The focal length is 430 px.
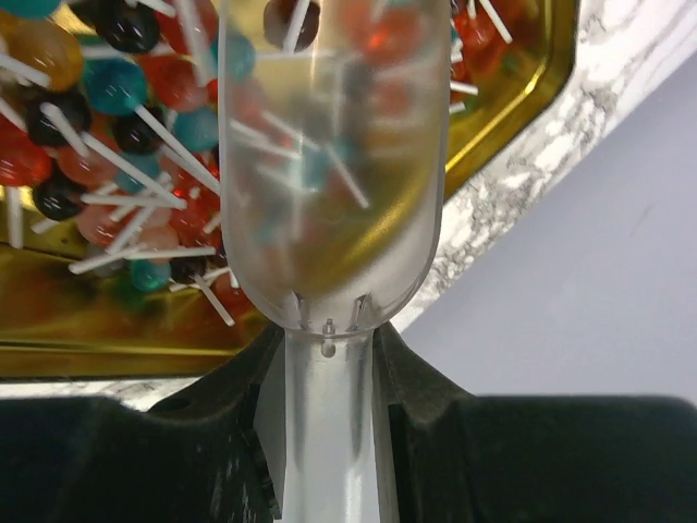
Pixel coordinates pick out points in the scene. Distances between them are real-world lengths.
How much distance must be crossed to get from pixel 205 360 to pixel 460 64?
147 mm

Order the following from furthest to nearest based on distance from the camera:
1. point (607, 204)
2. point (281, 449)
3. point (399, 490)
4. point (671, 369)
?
point (607, 204), point (671, 369), point (281, 449), point (399, 490)

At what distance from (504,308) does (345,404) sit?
376mm

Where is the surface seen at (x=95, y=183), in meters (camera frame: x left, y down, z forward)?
(0.072, -0.023, 0.119)

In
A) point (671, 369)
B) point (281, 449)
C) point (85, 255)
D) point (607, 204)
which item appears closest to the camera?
point (281, 449)

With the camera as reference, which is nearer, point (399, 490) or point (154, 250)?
point (399, 490)

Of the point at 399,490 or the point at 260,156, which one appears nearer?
the point at 399,490

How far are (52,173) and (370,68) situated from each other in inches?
3.48

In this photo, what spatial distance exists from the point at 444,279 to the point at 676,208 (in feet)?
0.724

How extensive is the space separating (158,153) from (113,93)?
2.1 centimetres

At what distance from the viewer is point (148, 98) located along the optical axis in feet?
0.367

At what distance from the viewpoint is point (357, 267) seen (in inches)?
4.56

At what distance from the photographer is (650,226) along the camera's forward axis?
0.398 meters

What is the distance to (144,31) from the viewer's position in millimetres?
101

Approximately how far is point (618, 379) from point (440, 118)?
391mm

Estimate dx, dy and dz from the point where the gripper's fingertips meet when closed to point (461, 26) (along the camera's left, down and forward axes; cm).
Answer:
(-4.5, -10.5, 0.4)

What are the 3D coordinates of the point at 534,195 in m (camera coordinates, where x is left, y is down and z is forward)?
(-0.173, -0.066, 0.404)

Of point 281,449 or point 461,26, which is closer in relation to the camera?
point 281,449

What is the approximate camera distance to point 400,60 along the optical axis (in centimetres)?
11.0

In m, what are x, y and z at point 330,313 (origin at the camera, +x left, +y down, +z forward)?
(0.006, 0.013, 0.116)

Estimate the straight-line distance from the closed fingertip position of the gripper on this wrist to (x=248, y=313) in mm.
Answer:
50

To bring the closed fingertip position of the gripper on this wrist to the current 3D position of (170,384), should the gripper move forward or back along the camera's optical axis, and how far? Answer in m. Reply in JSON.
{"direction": "forward", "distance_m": 0.112}

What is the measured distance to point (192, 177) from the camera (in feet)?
0.440

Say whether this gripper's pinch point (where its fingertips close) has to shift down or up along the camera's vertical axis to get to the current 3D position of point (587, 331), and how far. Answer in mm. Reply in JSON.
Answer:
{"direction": "down", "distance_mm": 46}

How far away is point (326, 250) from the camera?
0.115 meters

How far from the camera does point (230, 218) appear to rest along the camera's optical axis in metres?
0.116

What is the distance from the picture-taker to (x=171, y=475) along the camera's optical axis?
0.161ft
